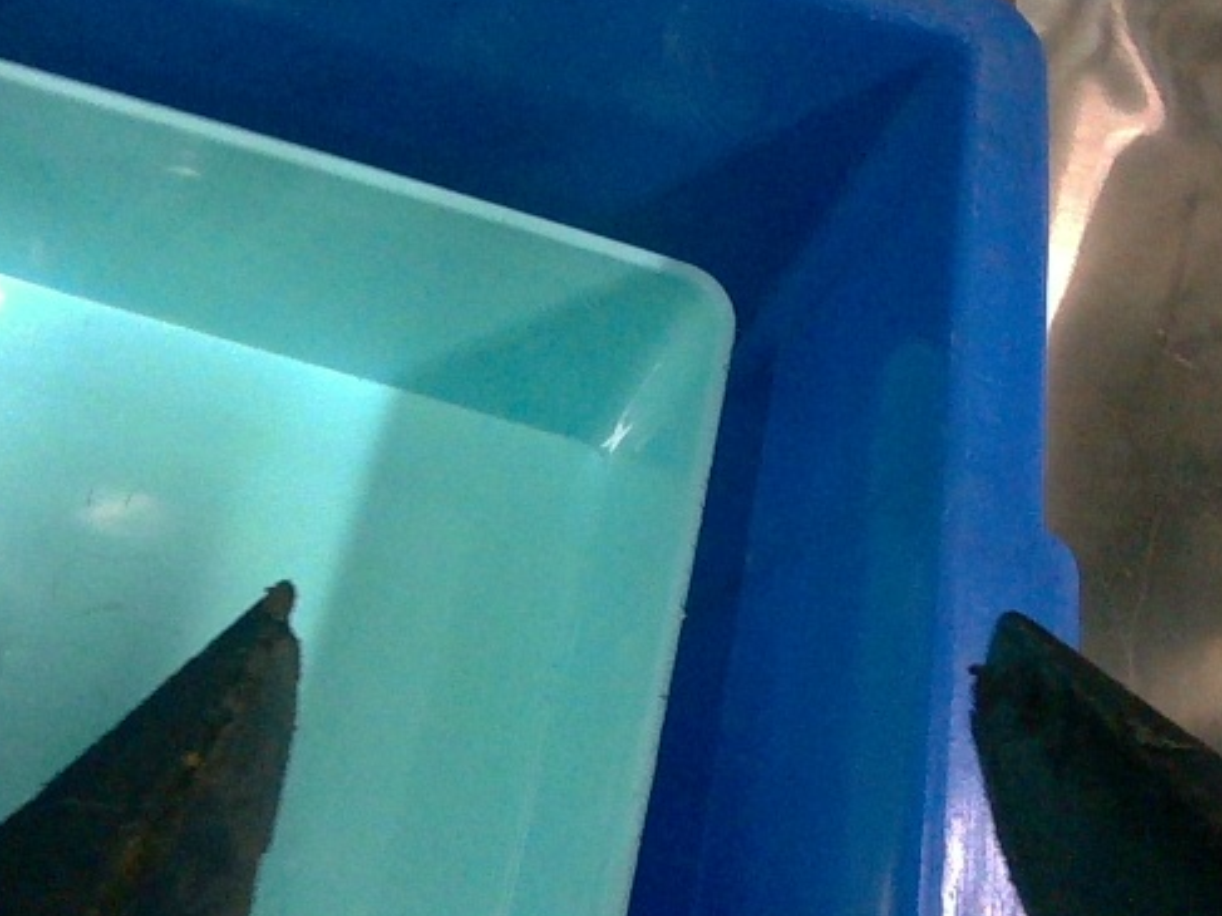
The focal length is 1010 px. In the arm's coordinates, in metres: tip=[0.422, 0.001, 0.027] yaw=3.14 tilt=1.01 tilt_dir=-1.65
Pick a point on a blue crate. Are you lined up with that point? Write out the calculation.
Blue crate: pixel (769, 106)
Going straight down, the gripper lands at: (492, 811)
Error right in the picture ~ 0.047 m
Error up in the picture ~ 0.134 m
Picture right, in the arm's axes = (cos(yaw), sin(yaw)) = (cos(3.14), sin(3.14)) = (-1.000, 0.002)
Picture up, in the arm's axes = (-sin(yaw), cos(yaw)) = (-0.002, -1.000)
Move = error right * picture right + error up * picture up = 0.047 * (-1.000, 0.002) + 0.134 * (-0.002, -1.000) = (-0.047, -0.134) m
Goal = tip + move = (0.422, 0.001) + (-0.047, -0.134) = (0.375, -0.133) m
Distance to move = sqrt((-0.047)**2 + (-0.134)**2) = 0.142 m
Lined up (within 0.02 m)? 0.142 >= 0.02, so no
